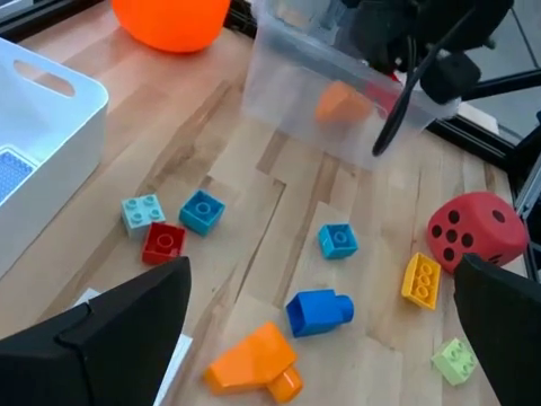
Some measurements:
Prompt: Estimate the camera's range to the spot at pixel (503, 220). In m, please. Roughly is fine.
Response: 0.41 meters, roughly.

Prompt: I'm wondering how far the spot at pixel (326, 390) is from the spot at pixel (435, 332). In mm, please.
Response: It's about 152 millimeters.

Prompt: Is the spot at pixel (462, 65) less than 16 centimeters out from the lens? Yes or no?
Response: no

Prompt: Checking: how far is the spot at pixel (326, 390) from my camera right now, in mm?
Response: Maybe 314 millimeters.

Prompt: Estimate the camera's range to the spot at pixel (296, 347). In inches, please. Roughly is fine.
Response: It's roughly 13 inches from the lens.

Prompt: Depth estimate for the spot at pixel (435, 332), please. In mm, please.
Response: Looks like 387 millimeters.

